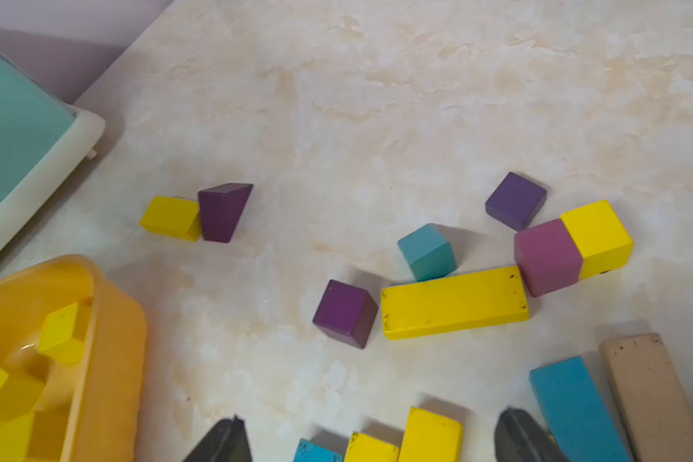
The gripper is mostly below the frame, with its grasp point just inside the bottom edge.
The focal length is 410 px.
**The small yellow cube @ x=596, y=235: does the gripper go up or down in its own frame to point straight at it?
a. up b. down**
b

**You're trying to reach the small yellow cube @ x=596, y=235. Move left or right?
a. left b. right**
b

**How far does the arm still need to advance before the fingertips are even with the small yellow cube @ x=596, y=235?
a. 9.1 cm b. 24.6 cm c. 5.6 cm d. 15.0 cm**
d

